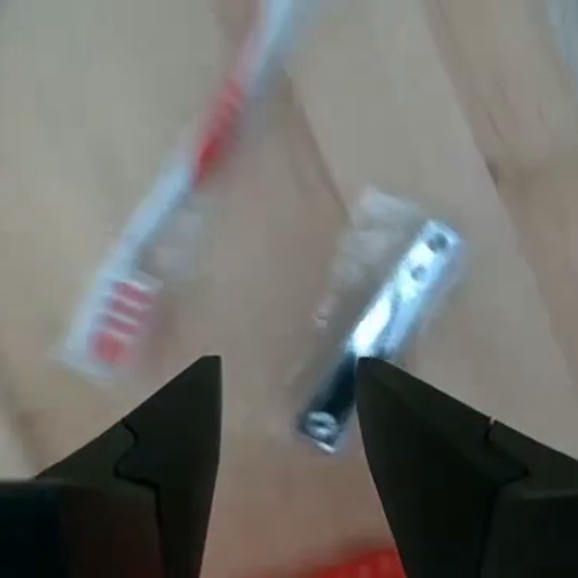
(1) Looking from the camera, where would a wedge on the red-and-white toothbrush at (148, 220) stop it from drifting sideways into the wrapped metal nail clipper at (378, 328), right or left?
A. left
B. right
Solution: B.
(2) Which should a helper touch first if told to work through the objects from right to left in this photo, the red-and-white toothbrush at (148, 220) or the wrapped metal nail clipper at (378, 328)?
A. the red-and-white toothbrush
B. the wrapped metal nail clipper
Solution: B.
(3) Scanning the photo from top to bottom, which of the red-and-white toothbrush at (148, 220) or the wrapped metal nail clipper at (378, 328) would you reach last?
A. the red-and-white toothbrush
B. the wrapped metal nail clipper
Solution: B.
